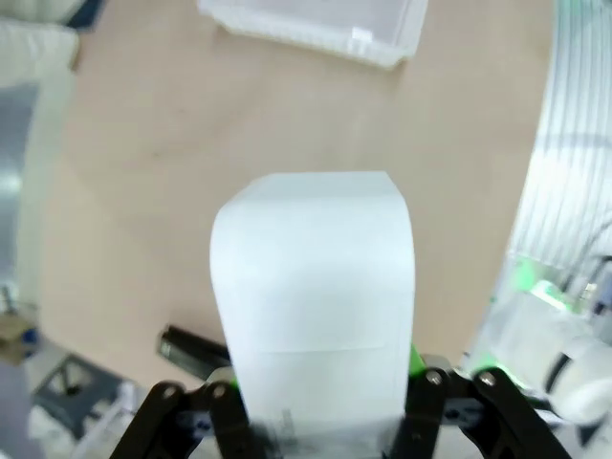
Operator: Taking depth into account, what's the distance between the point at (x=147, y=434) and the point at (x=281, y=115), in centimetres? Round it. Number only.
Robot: 33
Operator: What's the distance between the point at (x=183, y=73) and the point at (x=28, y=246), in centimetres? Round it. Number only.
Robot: 35
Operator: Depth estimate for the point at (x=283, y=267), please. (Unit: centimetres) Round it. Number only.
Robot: 8
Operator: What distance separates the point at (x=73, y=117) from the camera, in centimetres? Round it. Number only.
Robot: 37
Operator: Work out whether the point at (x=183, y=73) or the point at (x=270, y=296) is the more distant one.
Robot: point at (x=183, y=73)
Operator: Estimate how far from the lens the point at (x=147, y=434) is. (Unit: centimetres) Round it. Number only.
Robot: 8
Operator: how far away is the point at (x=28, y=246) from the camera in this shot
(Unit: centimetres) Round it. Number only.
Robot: 40
